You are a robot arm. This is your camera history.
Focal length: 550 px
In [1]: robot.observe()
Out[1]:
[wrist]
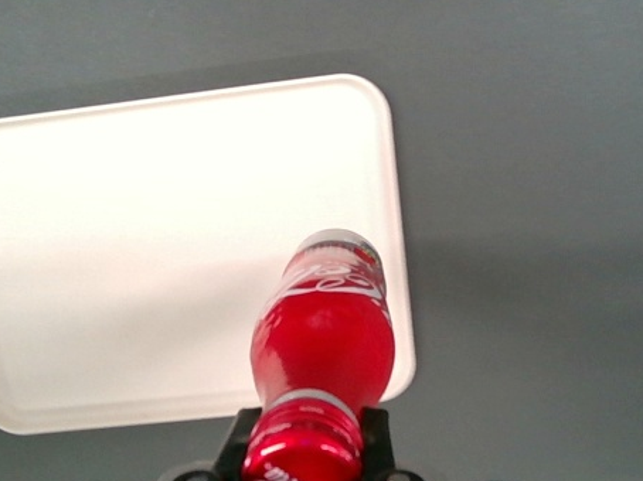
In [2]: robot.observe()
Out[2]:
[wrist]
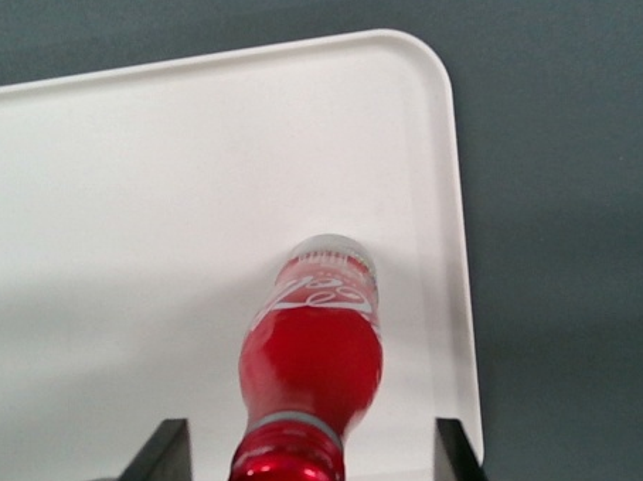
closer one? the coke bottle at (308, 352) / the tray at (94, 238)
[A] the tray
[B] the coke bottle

B

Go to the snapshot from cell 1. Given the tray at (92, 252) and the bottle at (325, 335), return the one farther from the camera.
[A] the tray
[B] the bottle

A

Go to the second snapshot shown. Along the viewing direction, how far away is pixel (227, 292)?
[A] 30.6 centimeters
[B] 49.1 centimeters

A

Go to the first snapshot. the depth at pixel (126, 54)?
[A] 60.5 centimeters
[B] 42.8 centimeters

B

